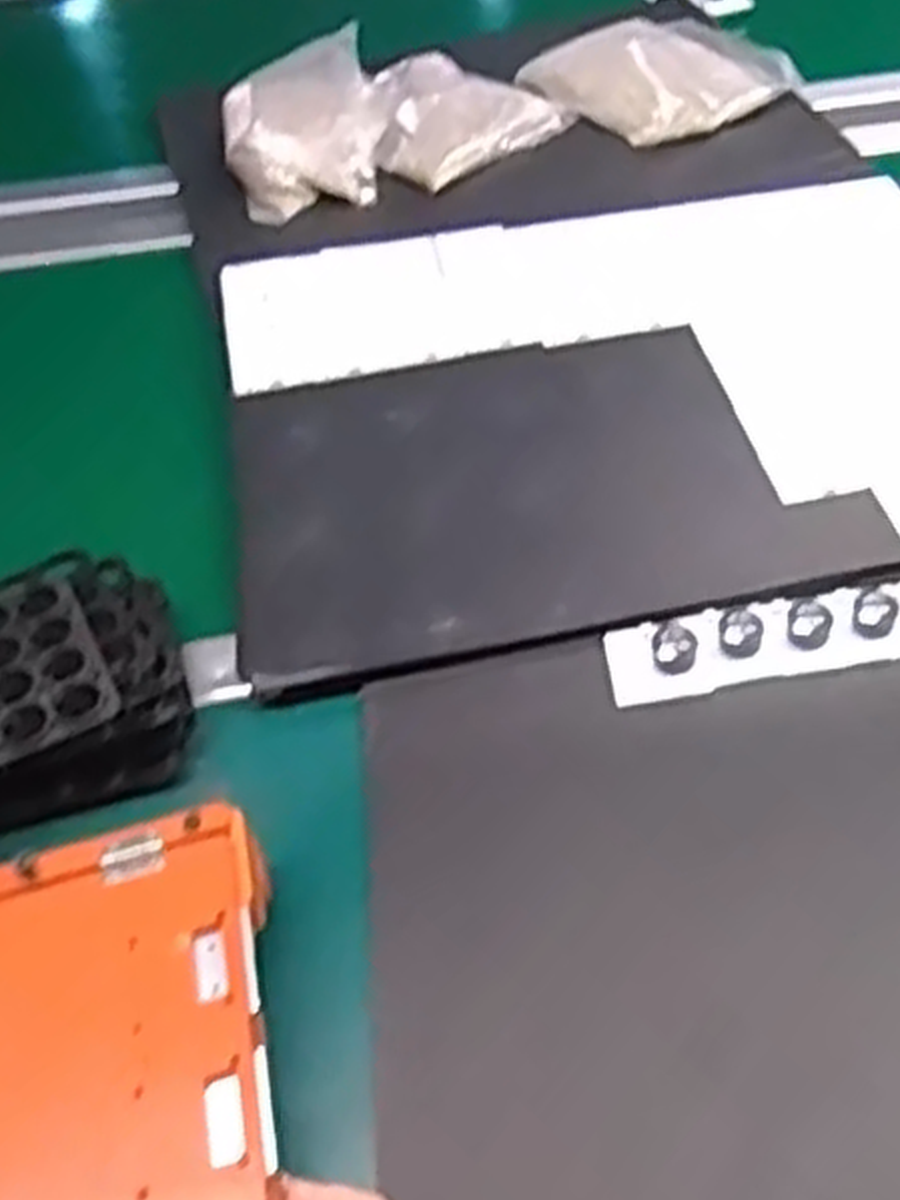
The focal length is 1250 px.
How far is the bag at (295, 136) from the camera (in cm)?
95.7
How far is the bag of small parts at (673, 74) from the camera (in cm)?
101.4
